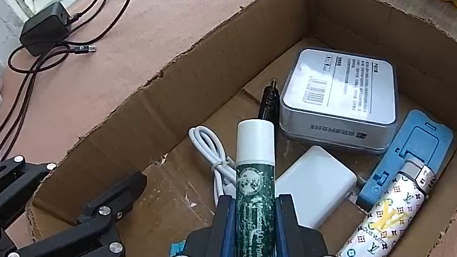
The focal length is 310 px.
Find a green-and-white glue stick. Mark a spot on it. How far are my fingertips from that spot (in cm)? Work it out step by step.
Where the fingertips would meet: at (257, 210), depth ≈ 12.9 cm
Green-and-white glue stick: at (257, 133), depth ≈ 12.8 cm
Ahead = object depth − fingertip depth = 12.8 − 12.9 = -0.1 cm
Right of the fingertips ≈ 0.0 cm
Down from the fingertips ≈ -3.3 cm
Total distance = √(ahead² + right² + down²) = √((-0.1)² + 0.0² + (-3.3)²) = 3.3 cm
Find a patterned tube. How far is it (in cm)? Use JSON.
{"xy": [371, 244], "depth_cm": 14.6}
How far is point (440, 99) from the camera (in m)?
0.188
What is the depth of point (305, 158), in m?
0.177
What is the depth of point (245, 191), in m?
0.113
